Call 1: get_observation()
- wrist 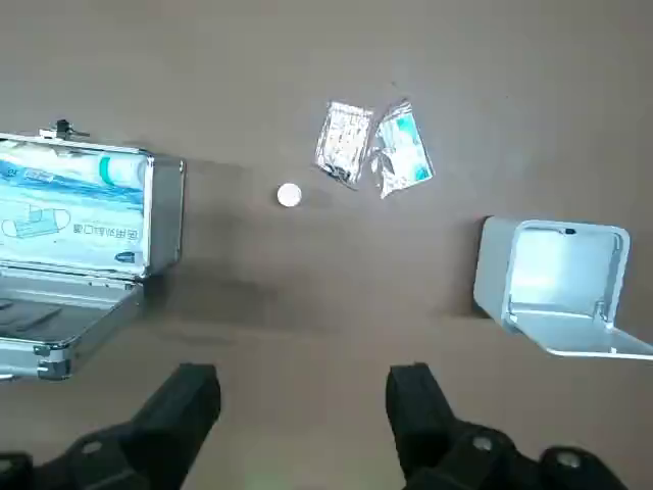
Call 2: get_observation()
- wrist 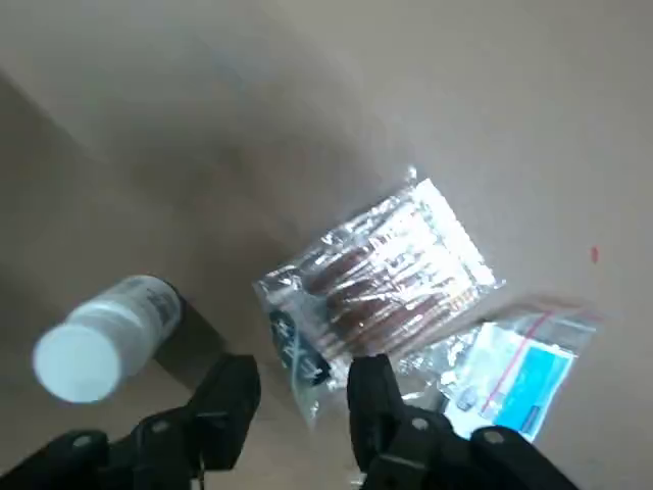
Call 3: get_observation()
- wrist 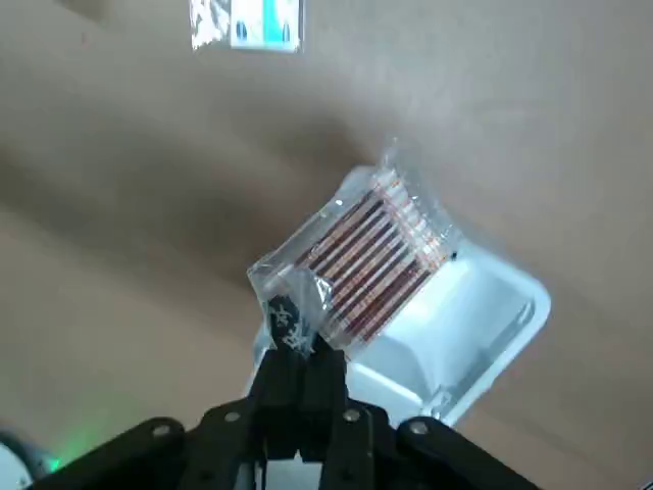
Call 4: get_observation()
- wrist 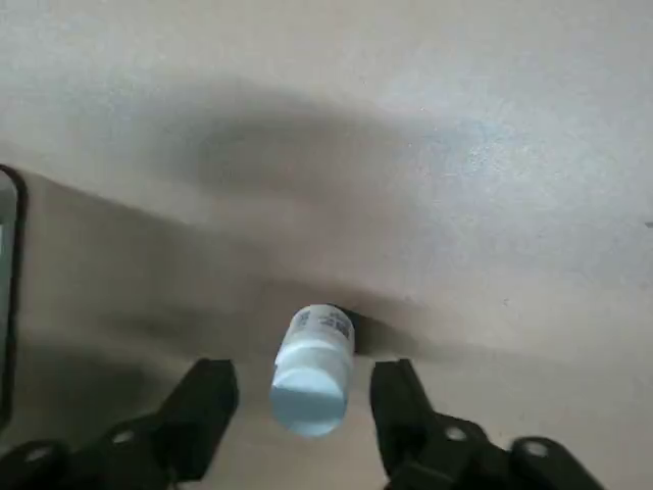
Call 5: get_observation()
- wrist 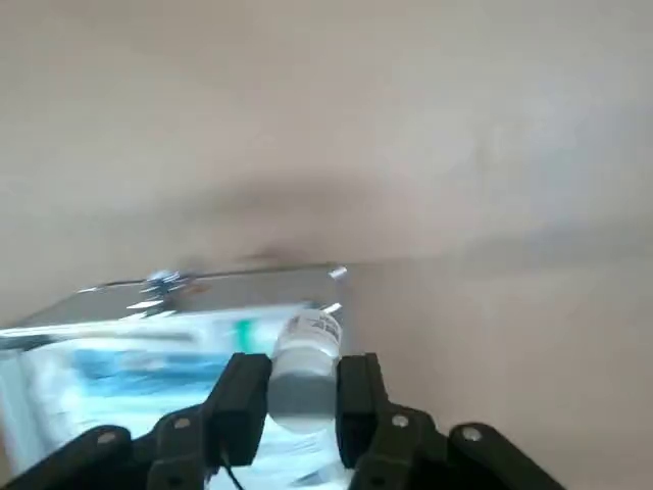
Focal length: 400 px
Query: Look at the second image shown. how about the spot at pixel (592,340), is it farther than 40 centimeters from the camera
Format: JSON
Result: {"value": false}
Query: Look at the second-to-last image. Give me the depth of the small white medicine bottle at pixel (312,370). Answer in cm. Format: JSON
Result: {"value_cm": 13.6}
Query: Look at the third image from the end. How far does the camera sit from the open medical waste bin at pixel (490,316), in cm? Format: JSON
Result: {"value_cm": 34.9}
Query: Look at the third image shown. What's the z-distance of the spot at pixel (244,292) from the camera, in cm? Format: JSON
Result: {"value_cm": 38.0}
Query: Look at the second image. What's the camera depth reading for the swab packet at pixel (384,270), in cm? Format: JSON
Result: {"value_cm": 18.9}
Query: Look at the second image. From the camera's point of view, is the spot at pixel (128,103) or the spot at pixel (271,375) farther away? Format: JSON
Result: {"value": "spot at pixel (271,375)"}
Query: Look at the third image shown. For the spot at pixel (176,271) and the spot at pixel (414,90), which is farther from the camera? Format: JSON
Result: {"value": "spot at pixel (176,271)"}
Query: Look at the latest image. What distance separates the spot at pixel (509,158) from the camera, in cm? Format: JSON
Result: {"value_cm": 33.8}
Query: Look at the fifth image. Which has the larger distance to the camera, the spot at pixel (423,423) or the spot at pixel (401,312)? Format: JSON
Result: {"value": "spot at pixel (401,312)"}
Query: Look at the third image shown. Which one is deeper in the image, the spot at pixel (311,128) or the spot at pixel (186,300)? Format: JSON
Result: {"value": "spot at pixel (186,300)"}
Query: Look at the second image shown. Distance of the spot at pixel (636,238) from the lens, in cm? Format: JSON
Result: {"value_cm": 18.9}
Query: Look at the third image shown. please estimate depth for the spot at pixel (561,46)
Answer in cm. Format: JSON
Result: {"value_cm": 29.2}
